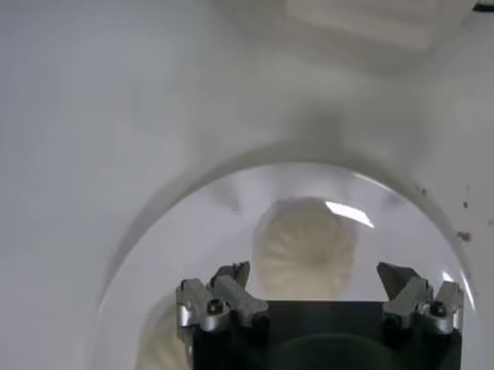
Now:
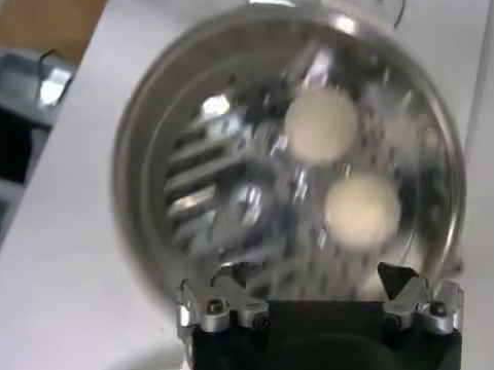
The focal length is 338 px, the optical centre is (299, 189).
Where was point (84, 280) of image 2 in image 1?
[89, 79]
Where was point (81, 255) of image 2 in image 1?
[74, 44]
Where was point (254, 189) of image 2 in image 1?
out of view
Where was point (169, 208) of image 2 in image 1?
out of view
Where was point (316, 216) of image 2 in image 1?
out of view
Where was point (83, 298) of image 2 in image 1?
[95, 105]
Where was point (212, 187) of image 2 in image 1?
out of view
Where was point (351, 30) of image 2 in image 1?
out of view
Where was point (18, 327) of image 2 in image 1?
[10, 157]
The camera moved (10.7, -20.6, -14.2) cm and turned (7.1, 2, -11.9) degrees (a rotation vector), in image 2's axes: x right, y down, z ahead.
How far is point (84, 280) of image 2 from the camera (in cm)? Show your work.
Match in image 1: (89, 79)
Lens distortion: small
With the camera's turn undone = (89, 79) rotated by (-7.1, -2, 11.9) degrees = (104, 81)
Parallax in y = 81 - 280 = -199 px
Pixels from centre = 81 - 189 = -108 px
Depth = (focal length * move down - pixels from centre * move ahead) / parallax = (338 * (-20.6) - (-108) * (-14.2)) / (-199) = (-6962.8 - 1533.6) / (-199) = -8496.4 / (-199) = 42.7 cm
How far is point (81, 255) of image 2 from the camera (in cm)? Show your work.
Match in image 1: (74, 44)
Lens distortion: small
With the camera's turn undone = (74, 44) rotated by (-7.1, -2, 11.9) degrees = (99, 46)
Parallax in y = 46 - 255 = -209 px
Pixels from centre = 46 - 189 = -143 px
Depth = (focal length * move down - pixels from centre * move ahead) / parallax = (338 * (-20.6) - (-143) * (-14.2)) / (-209) = (-6962.8 - 2030.6) / (-209) = -8993.4 / (-209) = 43.0 cm
